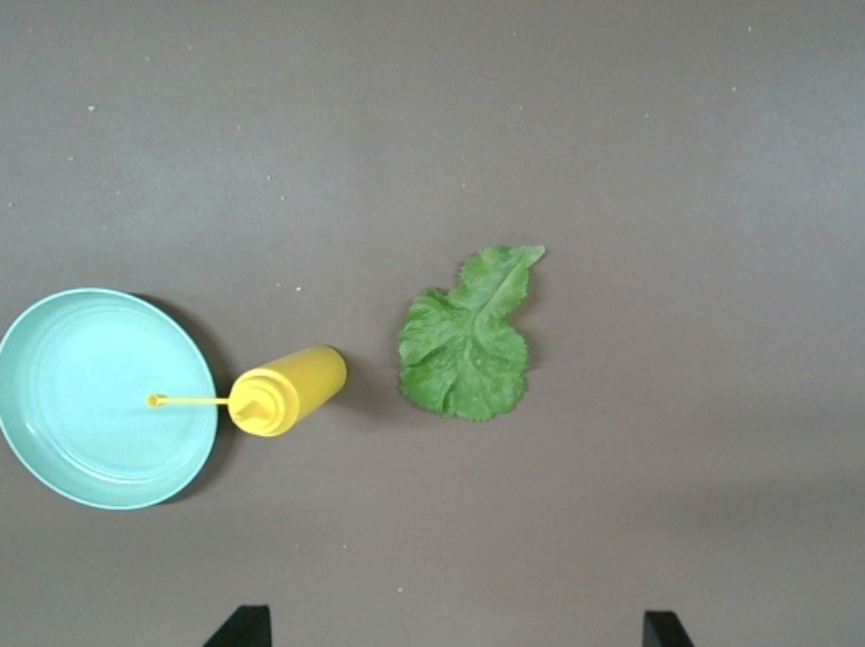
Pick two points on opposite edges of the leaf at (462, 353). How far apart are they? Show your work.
Real size ≈ 14.2 cm
Edge pixels: (454, 415), (477, 254)
Size in the image = √((477 − 454)² + (415 − 254)²) = 163 px
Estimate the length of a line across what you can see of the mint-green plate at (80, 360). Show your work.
Real size ≈ 19.7 cm
Edge pixels: (105, 290), (105, 507)
Size in the image = 507 − 290 = 217 px
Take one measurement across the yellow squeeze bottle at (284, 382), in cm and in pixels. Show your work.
Real size ≈ 4.7 cm
Edge pixels: (275, 359), (299, 419)
Size in the image = √((299 − 275)² + (419 − 359)²) = 65 px
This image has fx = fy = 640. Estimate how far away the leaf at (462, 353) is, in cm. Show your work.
Distance = focal length × real size / size in the image = 640 × 14.2 / 163 = 55.8 cm
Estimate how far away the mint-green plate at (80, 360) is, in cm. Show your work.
Distance = focal length × real size / size in the image = 640 × 19.7 / 217 = 58.1 cm
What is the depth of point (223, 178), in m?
0.54
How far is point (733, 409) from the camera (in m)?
0.56
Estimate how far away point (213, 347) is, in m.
0.56
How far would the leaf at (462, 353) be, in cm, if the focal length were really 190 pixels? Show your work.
Distance = focal length × real size / size in the image = 190 × 14.2 / 163 = 16.6 cm
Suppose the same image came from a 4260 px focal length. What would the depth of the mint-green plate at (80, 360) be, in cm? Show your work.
Distance = focal length × real size / size in the image = 4260 × 19.7 / 217 = 386.7 cm
